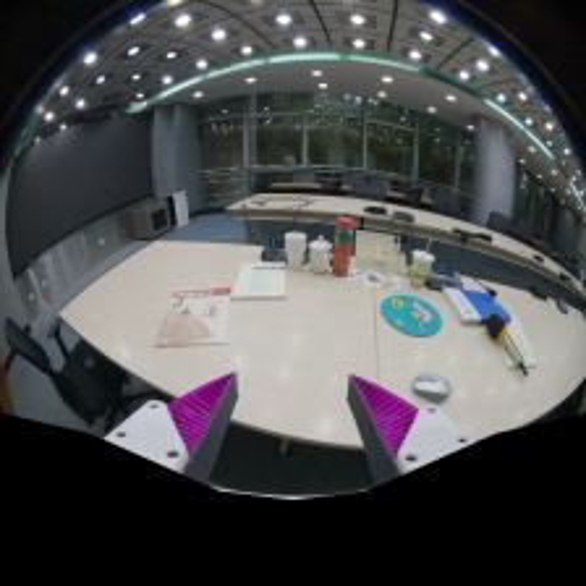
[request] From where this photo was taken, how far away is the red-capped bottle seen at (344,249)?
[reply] 32.7 inches
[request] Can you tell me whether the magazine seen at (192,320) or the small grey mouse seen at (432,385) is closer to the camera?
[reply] The small grey mouse
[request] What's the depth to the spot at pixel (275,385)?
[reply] 18.5 inches
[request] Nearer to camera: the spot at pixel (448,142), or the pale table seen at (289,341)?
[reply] The pale table seen at (289,341)
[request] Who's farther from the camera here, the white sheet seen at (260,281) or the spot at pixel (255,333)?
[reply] The white sheet seen at (260,281)
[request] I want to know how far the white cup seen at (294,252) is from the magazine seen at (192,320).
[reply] 18.2 inches
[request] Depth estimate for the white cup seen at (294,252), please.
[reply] 35.0 inches
